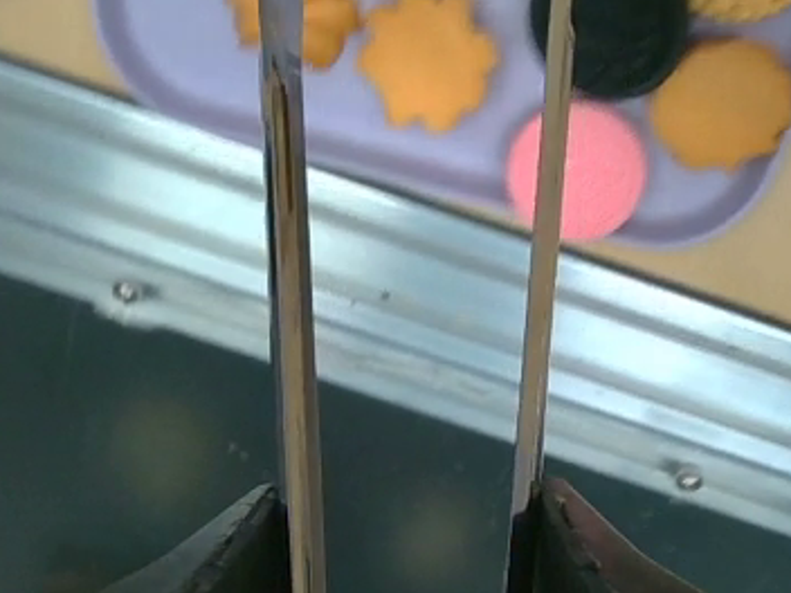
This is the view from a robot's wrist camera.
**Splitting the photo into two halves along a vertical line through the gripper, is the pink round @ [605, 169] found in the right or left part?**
right

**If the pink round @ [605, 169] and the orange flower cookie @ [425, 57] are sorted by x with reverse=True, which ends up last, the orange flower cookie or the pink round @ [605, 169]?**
the orange flower cookie

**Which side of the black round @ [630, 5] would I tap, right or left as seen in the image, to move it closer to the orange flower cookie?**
right

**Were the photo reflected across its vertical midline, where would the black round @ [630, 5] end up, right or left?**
left

